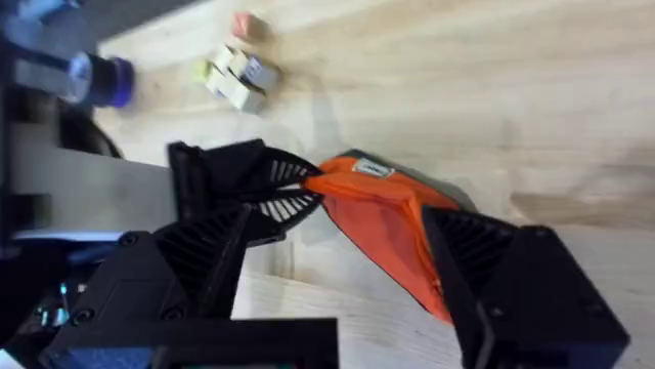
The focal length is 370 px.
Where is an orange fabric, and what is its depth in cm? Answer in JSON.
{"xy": [374, 204], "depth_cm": 32.0}
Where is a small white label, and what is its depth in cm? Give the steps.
Location: (366, 167)
Opposite edges: (355, 163), (392, 173)
Size in pixels = √((392 − 355)² + (173 − 163)²) = 38 px
Actual size ≈ 3.7 cm
Distance = focal length × actual size / size in pixels = 370 × 3.7 / 38 = 36.0 cm
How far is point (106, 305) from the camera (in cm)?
11.0
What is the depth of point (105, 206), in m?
0.247
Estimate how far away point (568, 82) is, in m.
0.308
